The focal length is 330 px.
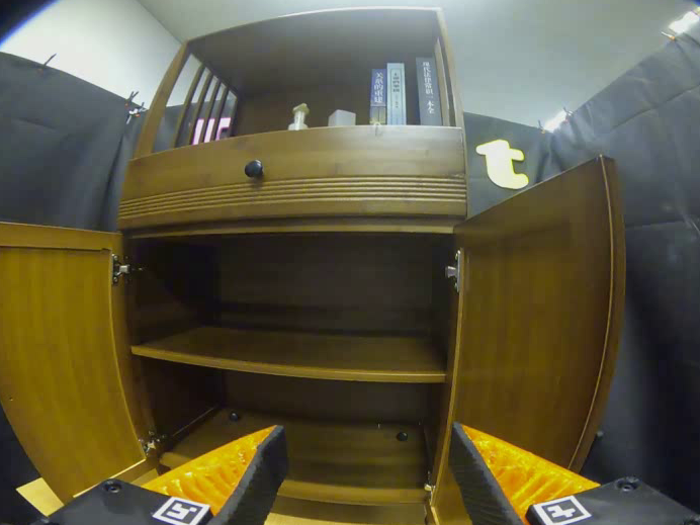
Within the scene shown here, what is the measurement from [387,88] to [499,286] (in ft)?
1.741

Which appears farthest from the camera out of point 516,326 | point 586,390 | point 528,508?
point 516,326

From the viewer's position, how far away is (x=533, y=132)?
113.0 centimetres

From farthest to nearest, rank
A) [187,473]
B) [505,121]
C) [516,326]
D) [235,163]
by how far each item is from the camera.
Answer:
[505,121] > [235,163] > [516,326] > [187,473]

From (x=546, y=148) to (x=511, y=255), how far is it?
1252mm

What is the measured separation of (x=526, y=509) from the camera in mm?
57

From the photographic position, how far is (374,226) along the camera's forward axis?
426 millimetres

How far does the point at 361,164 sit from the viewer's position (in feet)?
1.386

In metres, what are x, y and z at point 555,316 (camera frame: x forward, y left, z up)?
(0.173, -0.130, -0.035)

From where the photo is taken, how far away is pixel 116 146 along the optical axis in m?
0.944

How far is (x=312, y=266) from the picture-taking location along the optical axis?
0.745m

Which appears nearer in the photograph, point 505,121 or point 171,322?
point 171,322

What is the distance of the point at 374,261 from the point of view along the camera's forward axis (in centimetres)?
73.4

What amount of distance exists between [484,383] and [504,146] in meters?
1.190

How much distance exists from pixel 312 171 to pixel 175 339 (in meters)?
0.450

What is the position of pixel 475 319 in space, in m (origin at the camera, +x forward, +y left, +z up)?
(0.324, -0.135, -0.067)

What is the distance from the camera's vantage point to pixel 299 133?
17.16 inches

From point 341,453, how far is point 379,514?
17.2 centimetres

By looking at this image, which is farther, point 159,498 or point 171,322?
point 171,322

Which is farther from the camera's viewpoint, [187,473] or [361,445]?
[361,445]

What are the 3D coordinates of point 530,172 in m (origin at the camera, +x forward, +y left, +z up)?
(1.126, -0.717, 0.434)

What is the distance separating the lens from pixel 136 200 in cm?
45.9

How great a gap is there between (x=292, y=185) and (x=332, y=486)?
0.561 meters
